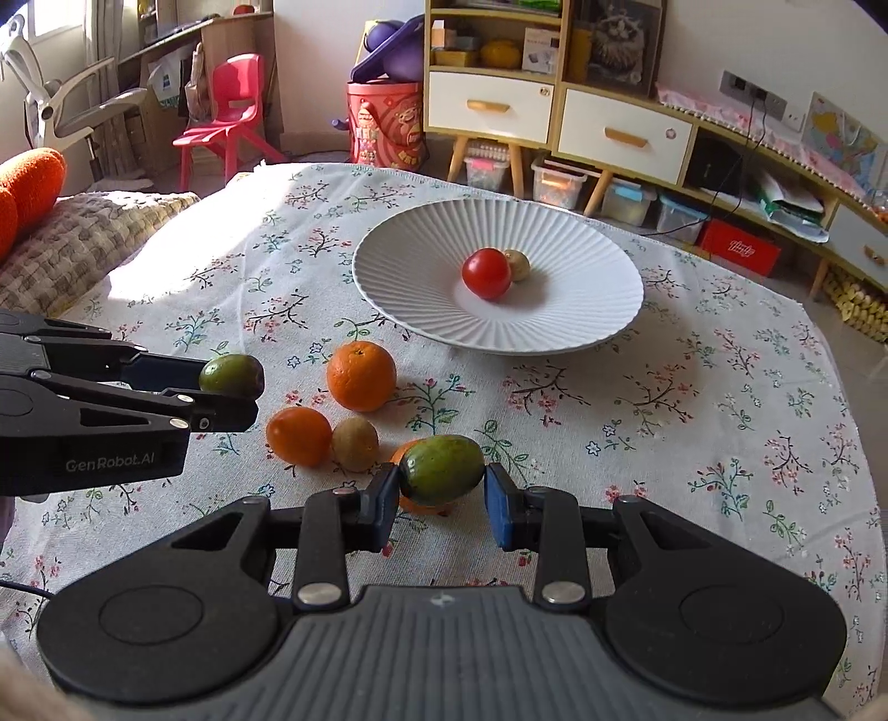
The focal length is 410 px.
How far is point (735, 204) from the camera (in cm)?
90.0
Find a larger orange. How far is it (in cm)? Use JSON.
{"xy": [362, 374], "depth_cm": 22.3}
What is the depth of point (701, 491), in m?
0.21
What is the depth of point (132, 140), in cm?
137.7
